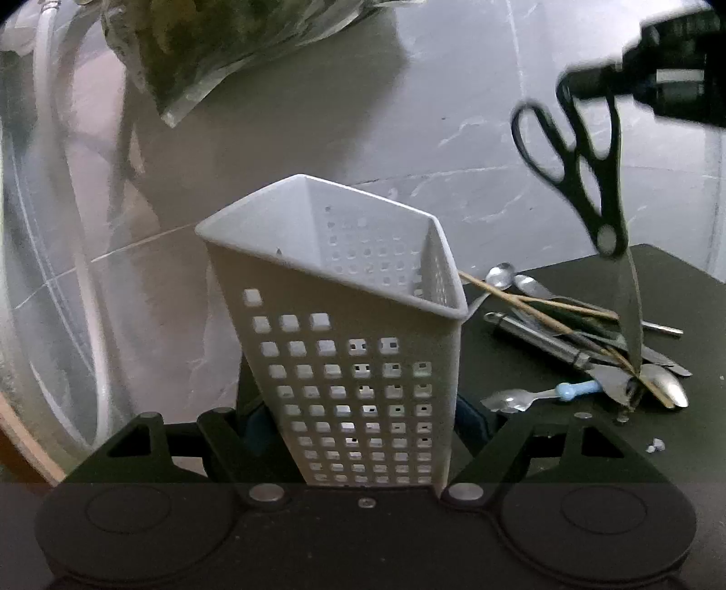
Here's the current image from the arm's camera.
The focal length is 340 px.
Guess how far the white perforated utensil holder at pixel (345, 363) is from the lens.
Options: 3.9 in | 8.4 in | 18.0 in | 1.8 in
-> 3.9 in
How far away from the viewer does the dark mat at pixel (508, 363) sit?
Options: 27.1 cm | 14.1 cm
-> 27.1 cm
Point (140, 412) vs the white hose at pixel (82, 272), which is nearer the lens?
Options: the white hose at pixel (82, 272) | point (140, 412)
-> the white hose at pixel (82, 272)
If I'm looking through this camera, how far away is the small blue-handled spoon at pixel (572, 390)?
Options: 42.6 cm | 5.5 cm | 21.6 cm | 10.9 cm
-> 21.6 cm
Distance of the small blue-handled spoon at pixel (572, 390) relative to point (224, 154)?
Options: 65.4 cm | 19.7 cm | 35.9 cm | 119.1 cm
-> 35.9 cm
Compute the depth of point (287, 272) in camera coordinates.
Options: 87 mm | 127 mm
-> 87 mm
